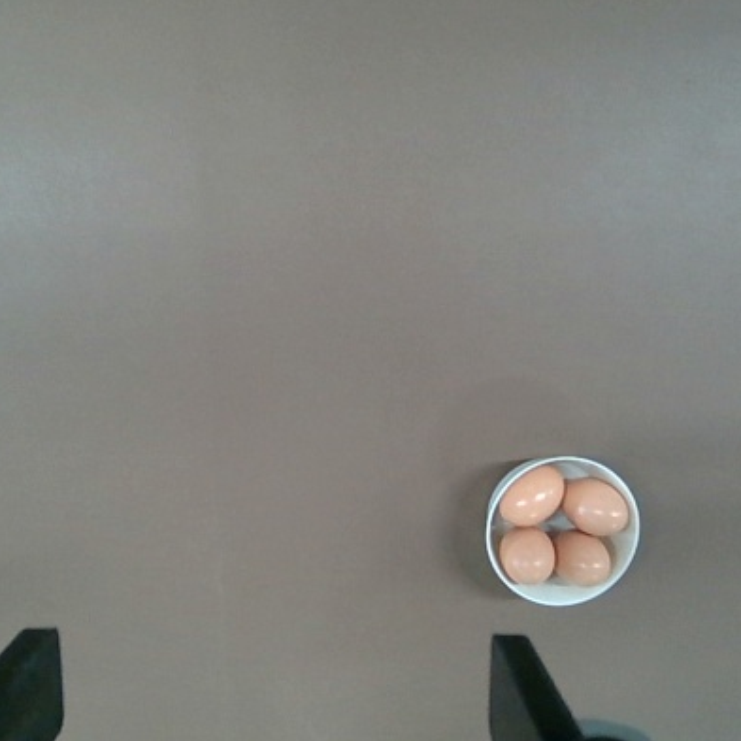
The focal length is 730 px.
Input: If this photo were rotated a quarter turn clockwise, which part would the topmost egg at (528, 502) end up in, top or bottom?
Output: bottom
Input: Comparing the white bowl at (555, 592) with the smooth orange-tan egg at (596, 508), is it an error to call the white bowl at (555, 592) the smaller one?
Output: yes
